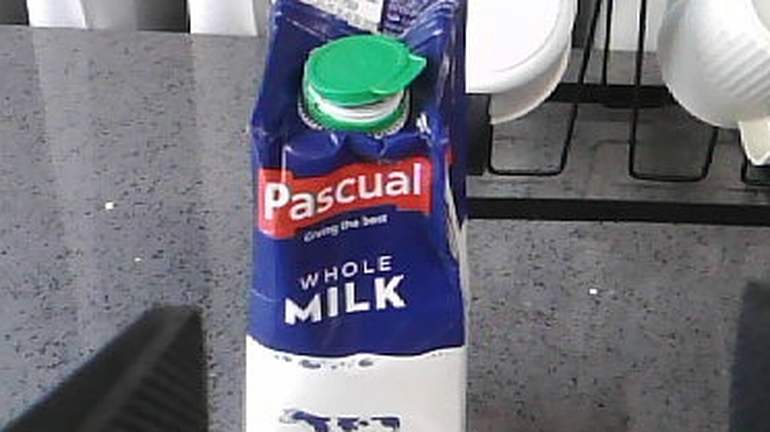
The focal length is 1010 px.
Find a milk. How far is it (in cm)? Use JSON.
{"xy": [361, 331], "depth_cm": 30.4}
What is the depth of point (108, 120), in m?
0.600
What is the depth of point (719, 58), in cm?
48.8
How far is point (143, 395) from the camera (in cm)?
9.0
